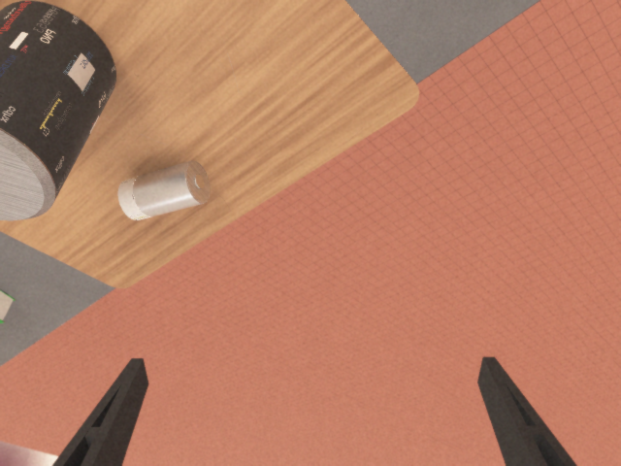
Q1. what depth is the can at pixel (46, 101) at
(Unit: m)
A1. 0.254 m

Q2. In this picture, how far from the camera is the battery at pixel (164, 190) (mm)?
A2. 366 mm

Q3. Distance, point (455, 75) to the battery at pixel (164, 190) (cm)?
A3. 106.3 cm

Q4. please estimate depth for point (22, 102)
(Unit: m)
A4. 0.243 m

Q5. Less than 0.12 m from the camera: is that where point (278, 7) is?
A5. no

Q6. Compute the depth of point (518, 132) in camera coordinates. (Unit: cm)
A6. 137.2 cm

